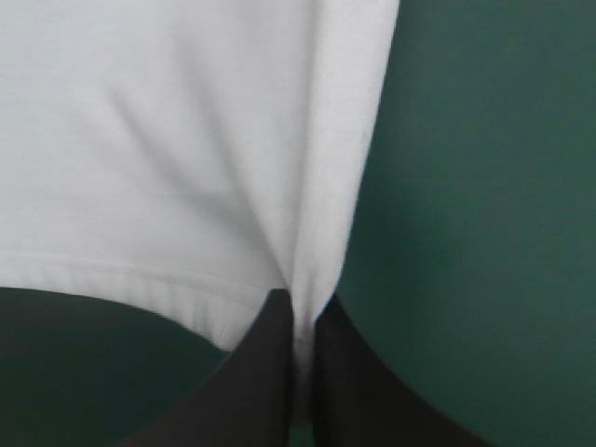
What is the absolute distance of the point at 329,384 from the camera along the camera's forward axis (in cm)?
8.0

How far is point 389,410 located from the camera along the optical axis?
0.225 ft

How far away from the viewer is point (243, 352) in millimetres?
87

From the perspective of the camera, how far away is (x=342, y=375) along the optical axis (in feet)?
0.262

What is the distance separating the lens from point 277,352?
0.089m

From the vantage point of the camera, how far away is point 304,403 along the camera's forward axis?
0.112m

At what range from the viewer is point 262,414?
0.225ft

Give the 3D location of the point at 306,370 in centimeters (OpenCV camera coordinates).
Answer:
(0.2, 4.0, 11.0)

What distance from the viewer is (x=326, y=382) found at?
0.269ft

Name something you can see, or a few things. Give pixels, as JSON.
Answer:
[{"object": "T-shirt", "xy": [168, 139]}]

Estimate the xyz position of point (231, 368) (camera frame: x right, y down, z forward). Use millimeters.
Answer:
(-12, 29, 81)
